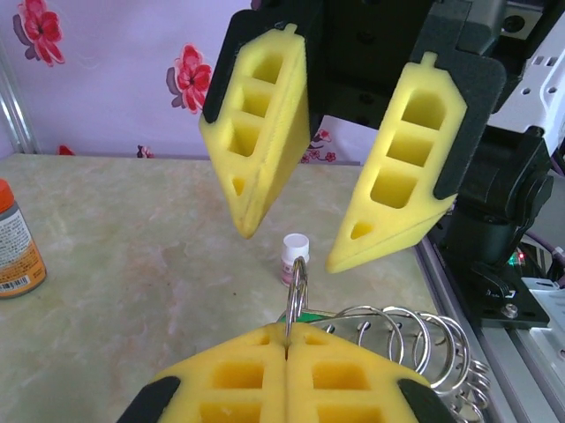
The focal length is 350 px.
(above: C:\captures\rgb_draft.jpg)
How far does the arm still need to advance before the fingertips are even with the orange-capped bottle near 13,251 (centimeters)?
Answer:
19 centimetres.
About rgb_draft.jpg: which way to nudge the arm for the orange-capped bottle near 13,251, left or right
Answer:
Left.
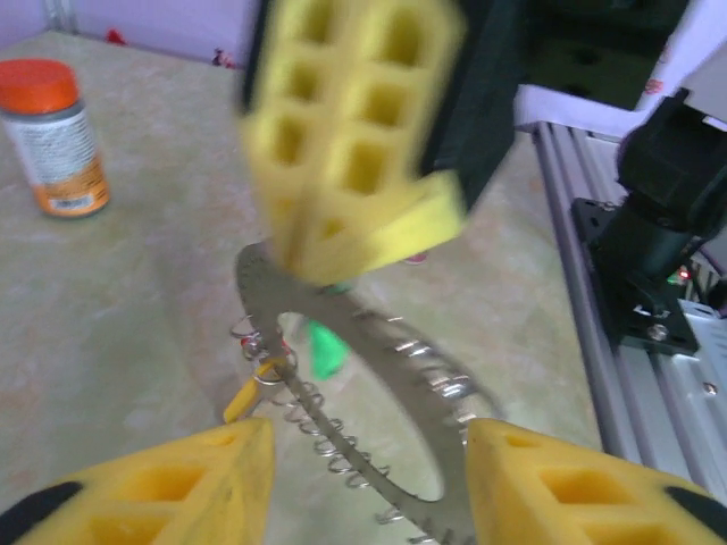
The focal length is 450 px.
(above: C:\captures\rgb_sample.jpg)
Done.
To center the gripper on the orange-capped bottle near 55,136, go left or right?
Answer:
Left.
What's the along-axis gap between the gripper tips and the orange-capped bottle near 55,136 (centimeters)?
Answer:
25 centimetres.
